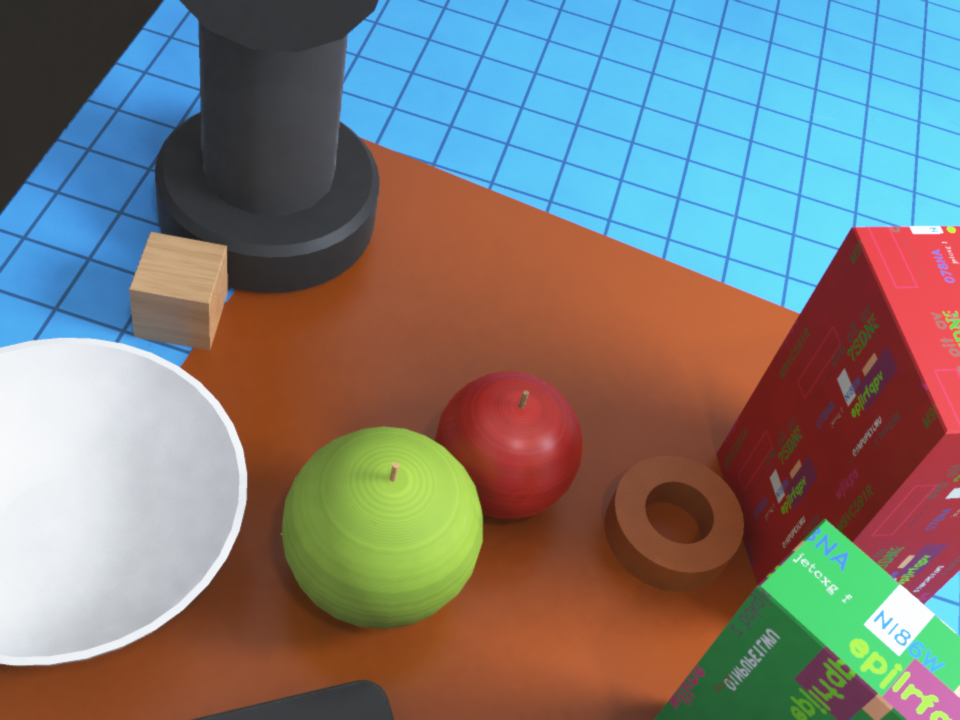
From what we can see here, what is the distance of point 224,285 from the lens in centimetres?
58.3

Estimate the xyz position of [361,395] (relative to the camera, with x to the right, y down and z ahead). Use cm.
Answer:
(-5.7, 1.7, 57.4)

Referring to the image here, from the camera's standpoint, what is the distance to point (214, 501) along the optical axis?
498mm

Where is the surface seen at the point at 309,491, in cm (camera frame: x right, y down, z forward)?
(-6.6, 5.1, 46.6)

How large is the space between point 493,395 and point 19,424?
8.01 inches

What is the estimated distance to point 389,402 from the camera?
574 mm

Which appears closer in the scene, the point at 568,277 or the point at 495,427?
the point at 495,427

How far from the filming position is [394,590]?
0.456 meters

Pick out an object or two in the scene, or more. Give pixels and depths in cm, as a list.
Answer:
- cube (179, 291): 54.8 cm
- box (862, 413): 45.5 cm

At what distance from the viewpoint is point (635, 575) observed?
53.8cm

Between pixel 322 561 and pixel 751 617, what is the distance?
0.548ft

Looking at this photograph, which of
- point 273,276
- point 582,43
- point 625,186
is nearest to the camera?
point 273,276

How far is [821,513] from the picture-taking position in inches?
19.19

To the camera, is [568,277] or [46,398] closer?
[46,398]

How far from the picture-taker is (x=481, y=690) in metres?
0.496

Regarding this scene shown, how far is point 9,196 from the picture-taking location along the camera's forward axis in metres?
1.154

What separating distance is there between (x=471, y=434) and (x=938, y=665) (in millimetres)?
214

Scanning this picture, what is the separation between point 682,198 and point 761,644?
0.368m
